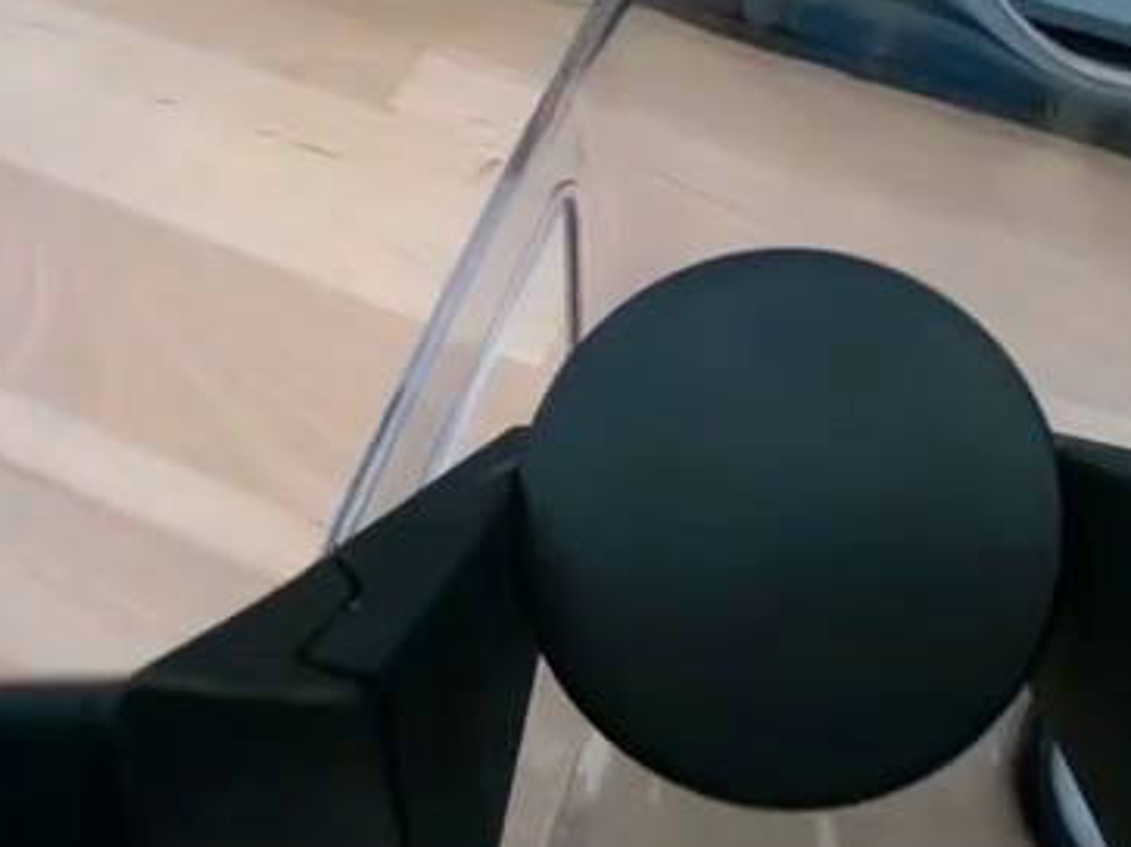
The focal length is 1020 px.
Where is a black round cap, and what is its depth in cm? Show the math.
Location: (792, 549)
Edges: (782, 250), (799, 804)
Size in pixels = √((799 − 782)² + (804 − 250)²) = 554 px
Real size ≈ 4.6 cm
Distance = focal length × real size ÷ size in pixels = 1020 × 4.6 ÷ 554 = 8.5 cm
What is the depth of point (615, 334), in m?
0.092
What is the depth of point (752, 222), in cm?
23.2
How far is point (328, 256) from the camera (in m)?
0.232
